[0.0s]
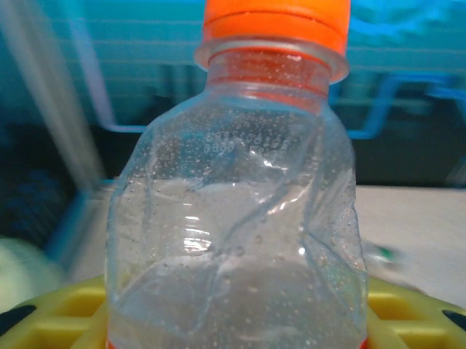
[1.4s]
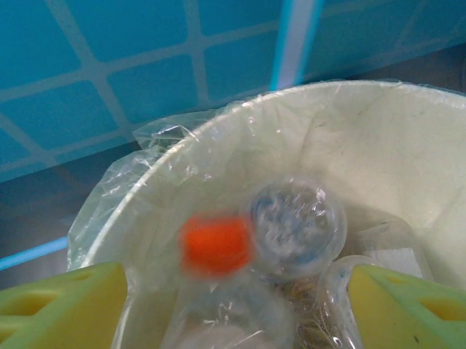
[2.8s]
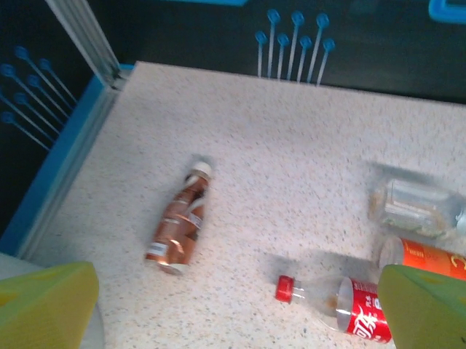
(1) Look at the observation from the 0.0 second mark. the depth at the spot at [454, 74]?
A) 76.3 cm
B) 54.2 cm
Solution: B)
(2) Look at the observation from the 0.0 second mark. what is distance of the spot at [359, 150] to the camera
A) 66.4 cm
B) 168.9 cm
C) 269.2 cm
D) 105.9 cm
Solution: A)
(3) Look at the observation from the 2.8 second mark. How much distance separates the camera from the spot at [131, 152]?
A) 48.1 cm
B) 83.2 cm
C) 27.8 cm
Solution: A)
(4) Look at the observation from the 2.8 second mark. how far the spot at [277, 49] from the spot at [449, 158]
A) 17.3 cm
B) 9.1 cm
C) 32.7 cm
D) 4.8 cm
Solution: C)
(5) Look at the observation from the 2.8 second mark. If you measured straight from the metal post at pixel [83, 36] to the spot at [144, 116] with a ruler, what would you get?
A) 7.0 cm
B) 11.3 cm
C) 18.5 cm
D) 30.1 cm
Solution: C)
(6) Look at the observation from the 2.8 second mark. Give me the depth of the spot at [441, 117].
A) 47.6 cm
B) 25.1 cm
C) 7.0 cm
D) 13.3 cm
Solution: A)
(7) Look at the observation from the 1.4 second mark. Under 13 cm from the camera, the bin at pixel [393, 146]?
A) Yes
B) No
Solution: B)
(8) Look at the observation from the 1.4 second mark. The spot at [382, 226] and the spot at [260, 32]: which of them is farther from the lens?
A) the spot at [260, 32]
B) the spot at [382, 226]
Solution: B)
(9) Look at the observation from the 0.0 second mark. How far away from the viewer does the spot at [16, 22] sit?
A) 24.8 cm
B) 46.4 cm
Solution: B)
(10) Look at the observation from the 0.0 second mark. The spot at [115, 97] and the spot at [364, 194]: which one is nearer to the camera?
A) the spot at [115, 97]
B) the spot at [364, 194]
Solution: A)
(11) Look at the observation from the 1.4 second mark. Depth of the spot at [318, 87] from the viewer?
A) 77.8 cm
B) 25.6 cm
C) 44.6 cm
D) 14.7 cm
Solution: D)
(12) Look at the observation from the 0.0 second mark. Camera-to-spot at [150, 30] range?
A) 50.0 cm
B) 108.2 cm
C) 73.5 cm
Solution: A)
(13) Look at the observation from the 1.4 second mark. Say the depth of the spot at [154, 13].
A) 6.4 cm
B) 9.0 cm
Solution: B)
